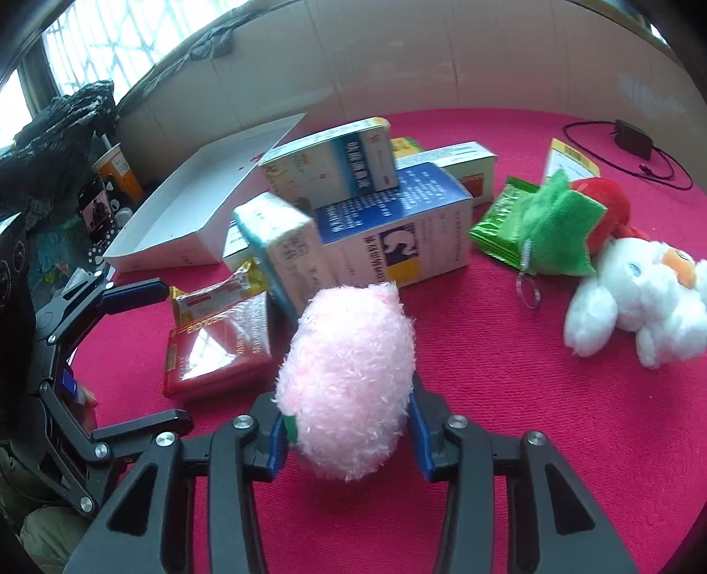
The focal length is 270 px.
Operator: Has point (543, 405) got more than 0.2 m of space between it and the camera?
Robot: No.
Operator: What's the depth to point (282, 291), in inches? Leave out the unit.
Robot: 4.7
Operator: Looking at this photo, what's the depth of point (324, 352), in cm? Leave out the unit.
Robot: 8.3
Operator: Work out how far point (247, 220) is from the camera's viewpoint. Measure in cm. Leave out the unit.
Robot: 11.5
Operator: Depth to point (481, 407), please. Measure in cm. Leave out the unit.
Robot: 10.9
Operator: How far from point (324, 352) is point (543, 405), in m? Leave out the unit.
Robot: 0.107
